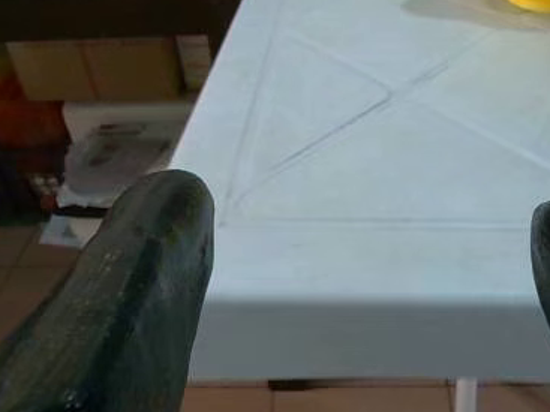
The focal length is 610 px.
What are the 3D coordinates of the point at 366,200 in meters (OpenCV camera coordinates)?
(0.033, -0.002, 0.217)

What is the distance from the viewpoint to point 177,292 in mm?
85

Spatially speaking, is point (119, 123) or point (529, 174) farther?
point (119, 123)

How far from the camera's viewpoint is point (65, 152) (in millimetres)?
1251

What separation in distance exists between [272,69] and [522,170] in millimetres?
139

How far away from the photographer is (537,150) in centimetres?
23.2

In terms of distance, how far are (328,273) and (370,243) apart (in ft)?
0.06

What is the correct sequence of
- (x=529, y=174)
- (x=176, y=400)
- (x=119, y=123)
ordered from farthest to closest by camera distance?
(x=119, y=123) > (x=529, y=174) > (x=176, y=400)

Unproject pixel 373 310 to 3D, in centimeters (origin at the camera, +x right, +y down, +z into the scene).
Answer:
(3.0, 3.1, 18.3)

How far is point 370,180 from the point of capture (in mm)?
226

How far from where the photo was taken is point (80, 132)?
1187 mm

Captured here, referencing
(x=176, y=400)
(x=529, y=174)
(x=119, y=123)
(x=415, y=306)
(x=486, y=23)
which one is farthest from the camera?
(x=119, y=123)

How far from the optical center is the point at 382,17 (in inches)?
13.87

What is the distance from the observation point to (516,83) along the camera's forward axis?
0.904 feet

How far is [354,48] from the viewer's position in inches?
12.60

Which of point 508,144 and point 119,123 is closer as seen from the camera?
point 508,144

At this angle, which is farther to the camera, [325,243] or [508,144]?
[508,144]

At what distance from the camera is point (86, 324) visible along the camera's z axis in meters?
0.07

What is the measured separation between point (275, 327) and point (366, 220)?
0.156 ft

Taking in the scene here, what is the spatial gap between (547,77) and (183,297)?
0.818 ft

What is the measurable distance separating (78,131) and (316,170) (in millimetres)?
1033

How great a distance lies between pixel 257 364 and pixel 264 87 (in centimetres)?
14.0

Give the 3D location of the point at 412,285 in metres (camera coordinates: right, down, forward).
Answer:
(0.042, 0.024, 0.182)
